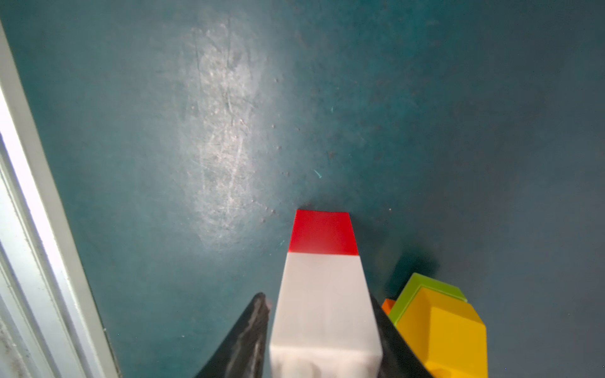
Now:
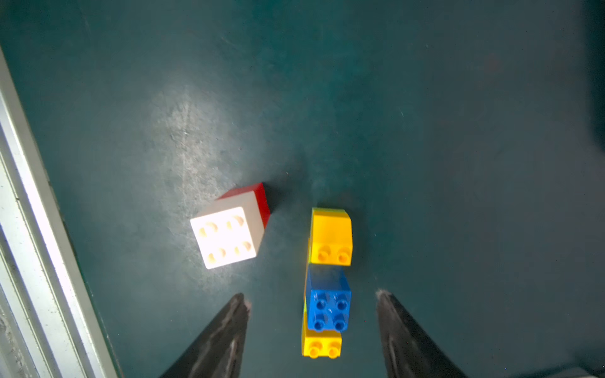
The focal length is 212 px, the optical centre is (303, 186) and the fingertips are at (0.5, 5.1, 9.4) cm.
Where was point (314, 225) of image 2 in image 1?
[430, 323]
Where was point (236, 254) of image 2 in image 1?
out of view
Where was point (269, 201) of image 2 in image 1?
[357, 240]
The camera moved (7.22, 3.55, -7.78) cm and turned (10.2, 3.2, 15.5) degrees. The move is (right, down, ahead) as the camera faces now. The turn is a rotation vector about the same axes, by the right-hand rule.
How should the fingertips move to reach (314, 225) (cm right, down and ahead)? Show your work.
Match in image 1: (430, 323)
Lens distortion: small
Corrected for the turn = (430, 323) rotated by (-10.2, -3.2, -15.5) degrees = (469, 333)
Parallax in x = 469 − 314 = 155 px
Pixels from centre = 469 − 303 = 166 px
Depth = (focal length × move right − pixels from centre × move ahead) / parallax = (212 × 7.22 − 166 × (-7.78)) / 155 = (1530.64 − (-1291.48)) / 155 = 2822.12 / 155 = 18.2 cm
Right of the camera ≈ 0.9 cm
Down from the camera ≈ 3.1 cm
From the fingertips = (right, down, depth) − fingertips = (0.9, 3.1, 18.2) − (0.5, 5.1, 9.4) = (0.4, -2.0, 8.8) cm
If I closed now, would that point be between the fingertips? no
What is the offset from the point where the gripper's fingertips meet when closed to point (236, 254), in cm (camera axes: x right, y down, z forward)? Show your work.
Match in image 1: out of view, so can't triangulate
Estimated depth ≈ 13.0 cm
Right of the camera ≈ -4.1 cm
Down from the camera ≈ 3.9 cm
From the fingertips = (right, down, depth) − fingertips = (-4.1, 3.9, 13.0) − (0.5, 5.1, 9.4) = (-4.6, -1.2, 3.6) cm
If I closed now, would that point be between the fingertips? no
